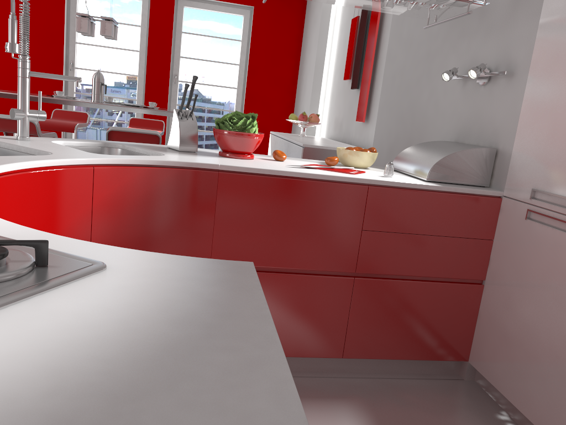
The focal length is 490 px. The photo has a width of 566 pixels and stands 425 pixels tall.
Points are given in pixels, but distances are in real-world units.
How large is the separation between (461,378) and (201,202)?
1.44m

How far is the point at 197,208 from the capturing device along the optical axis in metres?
1.87

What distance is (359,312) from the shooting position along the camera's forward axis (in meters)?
2.09

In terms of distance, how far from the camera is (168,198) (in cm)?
182

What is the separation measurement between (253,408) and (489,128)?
2145 millimetres

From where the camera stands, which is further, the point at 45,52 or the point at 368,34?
the point at 45,52

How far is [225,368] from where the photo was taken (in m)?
0.41

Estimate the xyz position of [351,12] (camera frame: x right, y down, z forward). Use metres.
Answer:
(0.72, -2.11, 5.18)

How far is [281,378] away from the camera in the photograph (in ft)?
1.34

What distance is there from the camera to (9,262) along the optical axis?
1.84 feet

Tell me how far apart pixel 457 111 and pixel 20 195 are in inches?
80.0

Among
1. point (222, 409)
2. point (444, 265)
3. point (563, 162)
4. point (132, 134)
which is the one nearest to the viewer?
point (222, 409)

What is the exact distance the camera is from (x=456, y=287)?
2.14 metres

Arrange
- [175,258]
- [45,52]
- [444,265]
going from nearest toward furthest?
[175,258]
[444,265]
[45,52]

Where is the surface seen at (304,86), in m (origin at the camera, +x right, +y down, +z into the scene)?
(0.28, -1.59, 6.19)

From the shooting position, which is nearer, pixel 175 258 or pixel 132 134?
pixel 175 258

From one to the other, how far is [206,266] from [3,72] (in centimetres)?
658

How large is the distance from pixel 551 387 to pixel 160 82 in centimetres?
578

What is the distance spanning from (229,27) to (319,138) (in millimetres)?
2298

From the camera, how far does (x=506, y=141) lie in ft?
6.86

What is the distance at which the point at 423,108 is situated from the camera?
114 inches

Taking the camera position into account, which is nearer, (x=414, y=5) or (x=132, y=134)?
(x=414, y=5)

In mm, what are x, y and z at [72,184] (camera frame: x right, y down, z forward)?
(-670, -89, 1558)
